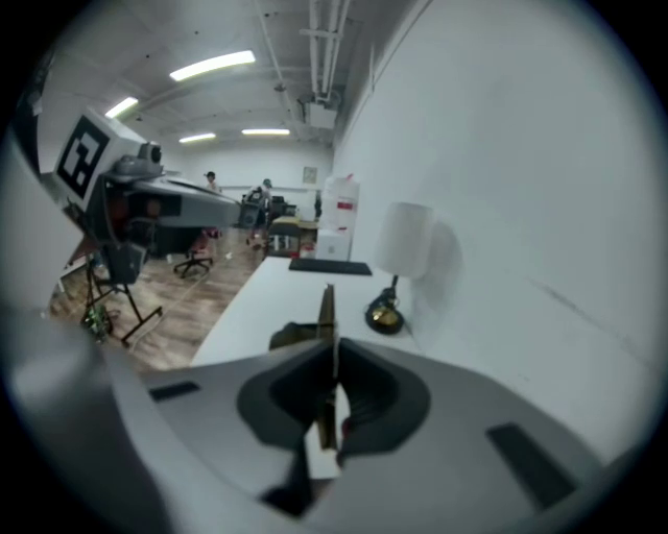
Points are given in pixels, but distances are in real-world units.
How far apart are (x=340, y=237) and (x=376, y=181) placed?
1.975ft

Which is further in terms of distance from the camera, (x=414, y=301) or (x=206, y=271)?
(x=206, y=271)

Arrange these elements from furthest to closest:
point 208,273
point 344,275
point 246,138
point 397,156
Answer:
1. point 246,138
2. point 208,273
3. point 344,275
4. point 397,156

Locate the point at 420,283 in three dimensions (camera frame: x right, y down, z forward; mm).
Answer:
(251, 62, 444)

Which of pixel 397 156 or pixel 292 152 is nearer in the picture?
pixel 397 156

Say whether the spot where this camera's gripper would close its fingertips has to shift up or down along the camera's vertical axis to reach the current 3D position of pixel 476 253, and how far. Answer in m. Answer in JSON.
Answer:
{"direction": "up", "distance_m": 0.071}

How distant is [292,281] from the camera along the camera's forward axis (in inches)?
27.43

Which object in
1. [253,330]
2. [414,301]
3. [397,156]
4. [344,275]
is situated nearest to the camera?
[253,330]

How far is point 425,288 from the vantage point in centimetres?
41.7

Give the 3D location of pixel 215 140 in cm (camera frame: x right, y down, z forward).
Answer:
(-444.4, -446.6, 390.6)

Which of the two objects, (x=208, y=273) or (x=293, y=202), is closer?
(x=208, y=273)

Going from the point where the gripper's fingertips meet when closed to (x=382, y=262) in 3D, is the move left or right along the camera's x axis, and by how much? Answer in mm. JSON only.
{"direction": "right", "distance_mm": 118}

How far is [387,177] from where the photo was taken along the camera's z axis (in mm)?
698

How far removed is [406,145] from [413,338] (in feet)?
2.349

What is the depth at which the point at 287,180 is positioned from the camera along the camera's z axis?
4.914 m

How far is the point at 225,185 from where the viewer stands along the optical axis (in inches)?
184.27

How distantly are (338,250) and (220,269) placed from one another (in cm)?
213.2

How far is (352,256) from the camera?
1.362 meters

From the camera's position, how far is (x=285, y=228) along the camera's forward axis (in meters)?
2.091

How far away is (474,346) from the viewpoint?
0.755 ft

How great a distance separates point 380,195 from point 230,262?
2840mm

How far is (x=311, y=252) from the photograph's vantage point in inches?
81.78

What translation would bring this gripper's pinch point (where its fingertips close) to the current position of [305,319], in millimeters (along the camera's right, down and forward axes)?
(-97, 129, 371)

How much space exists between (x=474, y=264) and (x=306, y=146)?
6064 mm

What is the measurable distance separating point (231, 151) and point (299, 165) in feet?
8.765

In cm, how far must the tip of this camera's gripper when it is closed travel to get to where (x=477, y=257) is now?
33.0

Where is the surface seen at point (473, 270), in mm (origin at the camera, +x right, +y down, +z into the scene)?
(277, 16, 262)
